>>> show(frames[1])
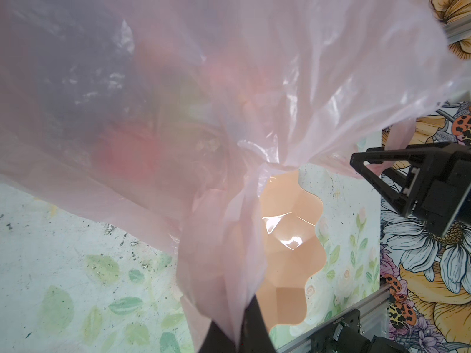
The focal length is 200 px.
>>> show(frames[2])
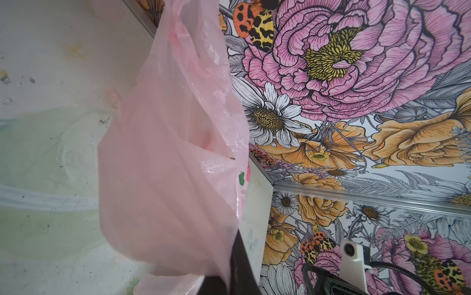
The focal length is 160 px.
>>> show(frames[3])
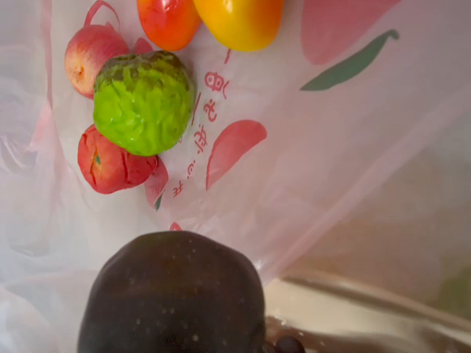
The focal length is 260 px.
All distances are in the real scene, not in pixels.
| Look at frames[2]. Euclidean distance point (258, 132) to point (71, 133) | 47.7 centimeters |
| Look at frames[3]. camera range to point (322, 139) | 15.6 centimeters |
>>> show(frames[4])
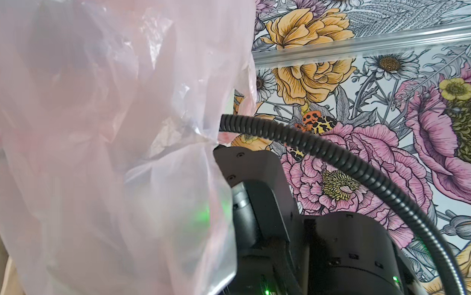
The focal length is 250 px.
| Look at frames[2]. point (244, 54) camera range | 34.9 centimeters |
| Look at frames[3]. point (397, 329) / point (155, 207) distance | 22.1 centimeters |
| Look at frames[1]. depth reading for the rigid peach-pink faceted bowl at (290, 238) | 37.4 centimeters |
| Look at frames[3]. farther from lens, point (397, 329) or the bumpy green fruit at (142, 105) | the bumpy green fruit at (142, 105) |
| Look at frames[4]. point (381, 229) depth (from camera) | 21.4 centimeters |
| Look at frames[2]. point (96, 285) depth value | 25.0 centimeters |
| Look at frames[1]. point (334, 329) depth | 48.4 centimeters |
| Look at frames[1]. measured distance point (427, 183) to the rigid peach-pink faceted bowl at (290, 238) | 23.2 centimeters |
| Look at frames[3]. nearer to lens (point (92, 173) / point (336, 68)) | point (336, 68) |
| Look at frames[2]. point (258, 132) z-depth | 58.1 centimeters |
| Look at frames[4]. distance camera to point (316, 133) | 82.8 centimeters |
